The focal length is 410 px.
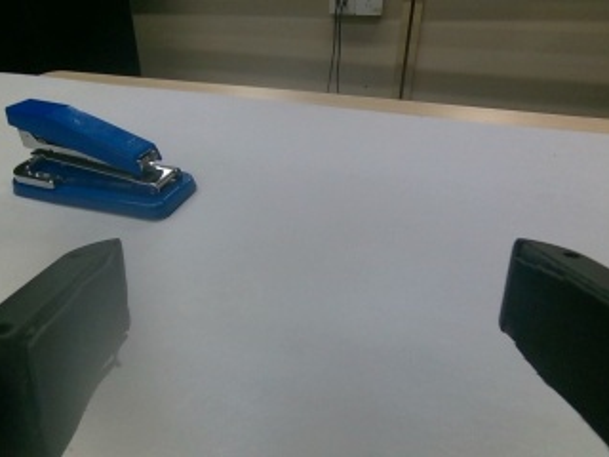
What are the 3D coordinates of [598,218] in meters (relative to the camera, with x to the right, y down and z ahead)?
(0.172, -0.006, 0.254)

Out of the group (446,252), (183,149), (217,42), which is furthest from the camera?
(217,42)

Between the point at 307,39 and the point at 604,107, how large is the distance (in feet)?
3.134

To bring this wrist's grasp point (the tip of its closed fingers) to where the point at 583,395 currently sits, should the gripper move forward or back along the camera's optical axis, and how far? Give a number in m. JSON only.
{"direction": "back", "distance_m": 0.036}

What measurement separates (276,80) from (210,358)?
1476mm

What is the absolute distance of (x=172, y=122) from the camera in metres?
0.388

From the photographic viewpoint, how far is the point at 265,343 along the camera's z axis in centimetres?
17.9

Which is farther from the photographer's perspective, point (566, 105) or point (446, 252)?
point (566, 105)

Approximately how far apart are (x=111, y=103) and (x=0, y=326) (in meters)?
0.440

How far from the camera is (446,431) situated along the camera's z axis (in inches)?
5.84

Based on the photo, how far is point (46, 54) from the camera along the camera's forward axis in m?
0.968

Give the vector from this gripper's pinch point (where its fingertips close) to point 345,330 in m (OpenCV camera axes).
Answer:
(0.017, 0.037, 0.072)

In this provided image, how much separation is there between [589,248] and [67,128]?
315mm

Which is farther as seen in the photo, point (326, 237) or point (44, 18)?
point (44, 18)

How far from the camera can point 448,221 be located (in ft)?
0.828

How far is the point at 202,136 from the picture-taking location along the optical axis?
361 millimetres

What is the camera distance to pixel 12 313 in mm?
60

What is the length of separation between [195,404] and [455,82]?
1468 millimetres

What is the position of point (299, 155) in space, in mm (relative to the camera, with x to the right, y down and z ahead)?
(-4, -58, 326)

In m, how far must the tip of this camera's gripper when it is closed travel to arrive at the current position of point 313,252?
0.117

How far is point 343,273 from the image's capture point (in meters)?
0.215

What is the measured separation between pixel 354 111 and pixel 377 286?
24.4 centimetres

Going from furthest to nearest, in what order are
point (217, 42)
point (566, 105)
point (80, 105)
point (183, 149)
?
point (217, 42) → point (566, 105) → point (80, 105) → point (183, 149)

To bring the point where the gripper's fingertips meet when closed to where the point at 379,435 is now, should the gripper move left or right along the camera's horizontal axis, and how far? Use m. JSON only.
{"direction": "right", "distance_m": 0.026}

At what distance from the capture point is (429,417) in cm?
15.3

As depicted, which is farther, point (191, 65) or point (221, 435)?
point (191, 65)

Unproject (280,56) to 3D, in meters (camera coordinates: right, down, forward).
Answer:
(-0.086, -0.613, 1.466)
